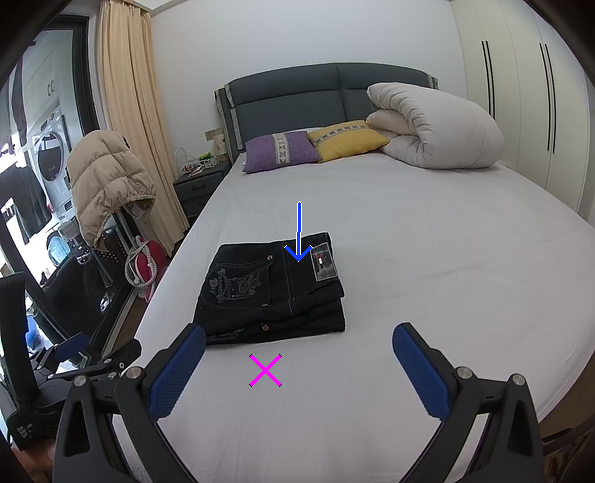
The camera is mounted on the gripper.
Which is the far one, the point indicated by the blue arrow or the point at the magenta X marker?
The point indicated by the blue arrow.
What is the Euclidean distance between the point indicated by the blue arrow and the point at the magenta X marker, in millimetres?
Approximately 210 millimeters.
